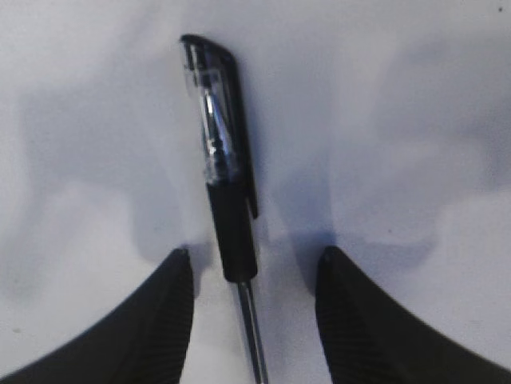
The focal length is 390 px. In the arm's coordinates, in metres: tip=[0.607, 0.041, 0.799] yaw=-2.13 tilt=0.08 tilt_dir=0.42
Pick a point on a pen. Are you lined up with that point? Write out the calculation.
Pen: pixel (210, 64)
Going straight down, the gripper lands at: (253, 259)
Error right in the image ≈ -0.011 m
Error up in the image ≈ 0.058 m
Image right, in the arm's axes = (cos(yaw), sin(yaw)) = (cos(-2.13), sin(-2.13)) = (-0.531, -0.848)
Image up, in the arm's axes = (-sin(yaw), cos(yaw)) = (0.848, -0.531)
Move = error right × image right + error up × image up = -0.011 × (-0.531, -0.848) + 0.058 × (0.848, -0.531) = (0.055, -0.021) m
Target = tip + move = (0.607, 0.041) + (0.055, -0.021) = (0.662, 0.020) m
Distance to move = √(0.055² + (-0.021)²) = 0.059 m
Lined up (within 0.02 m)? 0.059 ≥ 0.02, so no
